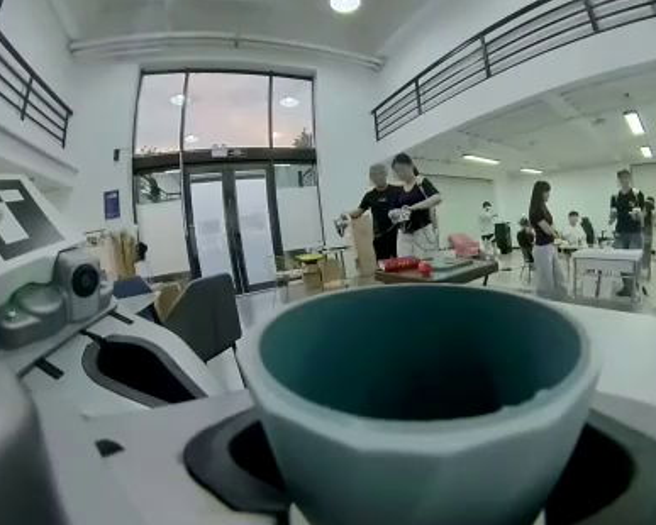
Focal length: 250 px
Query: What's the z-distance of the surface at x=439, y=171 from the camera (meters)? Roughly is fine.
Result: about 5.39 meters
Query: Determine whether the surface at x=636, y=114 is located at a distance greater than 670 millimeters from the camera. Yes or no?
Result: yes
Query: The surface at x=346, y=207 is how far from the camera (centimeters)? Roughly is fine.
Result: about 581 centimeters
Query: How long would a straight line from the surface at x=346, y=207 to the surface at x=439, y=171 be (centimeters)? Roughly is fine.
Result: about 234 centimeters
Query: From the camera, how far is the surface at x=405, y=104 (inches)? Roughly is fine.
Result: about 176 inches
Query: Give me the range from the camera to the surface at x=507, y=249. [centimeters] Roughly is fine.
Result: about 499 centimeters
